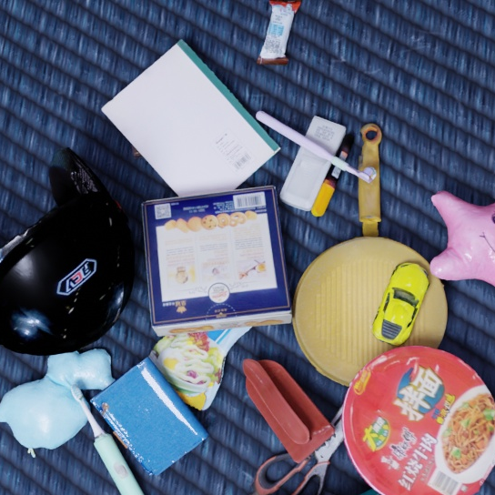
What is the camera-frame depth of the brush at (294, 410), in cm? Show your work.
Edges: (247, 359), (317, 449)
Physical span across the line of sight ≈ 14.3 cm
Apparent span = √((317 - 247)² + (449 - 359)²) = 114 px
Focal length ≈ 830 px
Depth = focal length × physical span / apparent span = 830 × 14.3 / 114 = 104.1 cm
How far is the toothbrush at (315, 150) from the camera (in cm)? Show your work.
Edges: (255, 114), (372, 180)
Physical span across the line of sight ≈ 17.8 cm
Apparent span = √((372 - 255)² + (180 - 114)²) = 134 px
Depth = focal length × physical span / apparent span = 830 × 17.8 / 134 = 110.3 cm
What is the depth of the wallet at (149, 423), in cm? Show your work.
Edges: (119, 378), (180, 459)
Physical span across the line of sight ≈ 13.3 cm
Apparent span = √((180 - 119)² + (459 - 378)²) = 101 px
Depth = focal length × physical span / apparent span = 830 × 13.3 / 101 = 109.3 cm
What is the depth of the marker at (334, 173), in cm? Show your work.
Edges: (351, 133), (315, 217)
Physical span across the line of sight ≈ 12.1 cm
Apparent span = √((351 - 315)² + (217 - 133)²) = 91 px
Depth = focal length × physical span / apparent span = 830 × 12.1 / 91 = 110.4 cm
